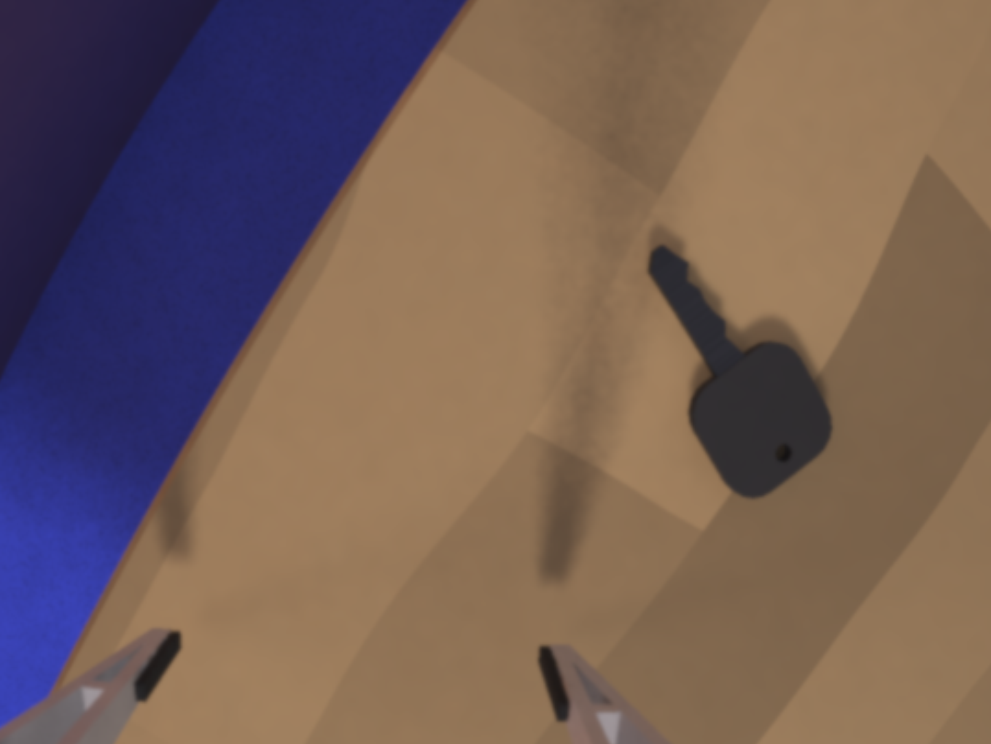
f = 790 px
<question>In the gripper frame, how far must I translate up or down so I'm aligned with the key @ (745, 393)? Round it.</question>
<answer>5 cm up</answer>
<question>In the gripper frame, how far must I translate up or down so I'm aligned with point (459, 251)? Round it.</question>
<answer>8 cm up</answer>
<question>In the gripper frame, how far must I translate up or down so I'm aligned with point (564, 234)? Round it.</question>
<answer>8 cm up</answer>
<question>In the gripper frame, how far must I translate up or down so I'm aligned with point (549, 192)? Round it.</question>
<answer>9 cm up</answer>
